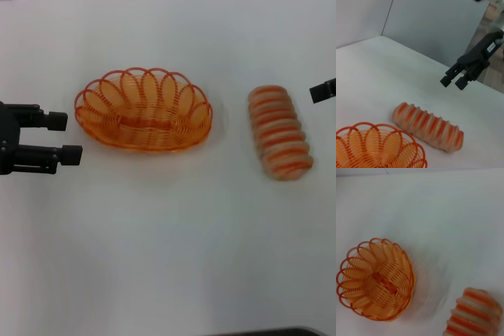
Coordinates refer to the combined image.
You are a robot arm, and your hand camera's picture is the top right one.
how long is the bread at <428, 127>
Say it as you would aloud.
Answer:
Fourteen centimetres.
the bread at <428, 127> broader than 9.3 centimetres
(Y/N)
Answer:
N.
